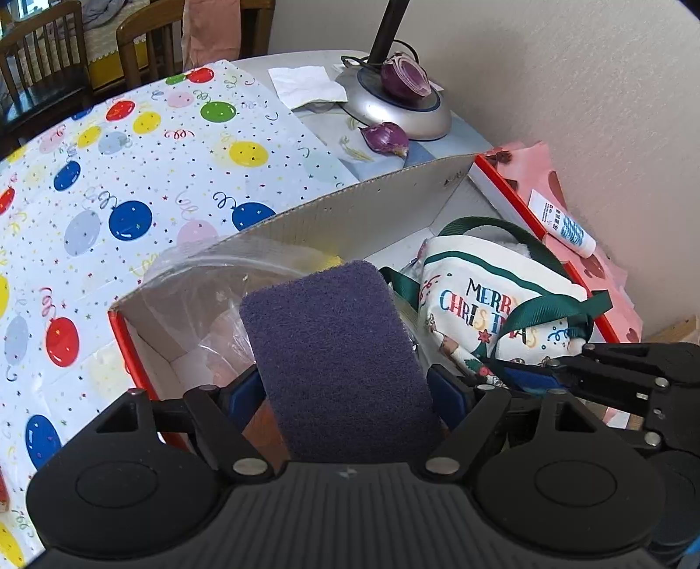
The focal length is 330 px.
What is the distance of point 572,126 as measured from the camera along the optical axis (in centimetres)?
36.9

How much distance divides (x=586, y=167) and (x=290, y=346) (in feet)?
1.719

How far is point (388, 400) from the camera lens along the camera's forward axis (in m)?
0.125

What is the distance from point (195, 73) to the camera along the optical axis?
0.366 m

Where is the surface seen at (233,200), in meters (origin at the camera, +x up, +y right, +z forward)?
(0.087, -0.108, 0.294)

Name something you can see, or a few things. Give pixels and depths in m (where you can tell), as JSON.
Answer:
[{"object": "box", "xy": [306, 219], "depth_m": 0.185}, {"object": "clear bag", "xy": [210, 280]}, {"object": "sponge", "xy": [337, 350], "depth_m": 0.132}, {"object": "worktop", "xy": [131, 175], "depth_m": 0.279}]

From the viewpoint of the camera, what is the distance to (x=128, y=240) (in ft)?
0.823

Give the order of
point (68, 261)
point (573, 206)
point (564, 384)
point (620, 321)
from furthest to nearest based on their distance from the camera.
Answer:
1. point (573, 206)
2. point (620, 321)
3. point (68, 261)
4. point (564, 384)

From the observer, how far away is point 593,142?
35.3 cm

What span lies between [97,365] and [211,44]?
88.0 centimetres

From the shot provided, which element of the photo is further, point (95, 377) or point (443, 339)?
point (95, 377)

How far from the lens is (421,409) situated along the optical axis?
124 millimetres

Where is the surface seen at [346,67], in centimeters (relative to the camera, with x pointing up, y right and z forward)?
(36.0, 0.1, 43.8)

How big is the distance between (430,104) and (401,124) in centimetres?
7.0

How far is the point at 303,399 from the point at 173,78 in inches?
19.10

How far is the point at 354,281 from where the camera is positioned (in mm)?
147

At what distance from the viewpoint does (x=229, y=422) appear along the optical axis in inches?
3.00

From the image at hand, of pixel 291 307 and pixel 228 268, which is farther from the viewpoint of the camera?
pixel 228 268
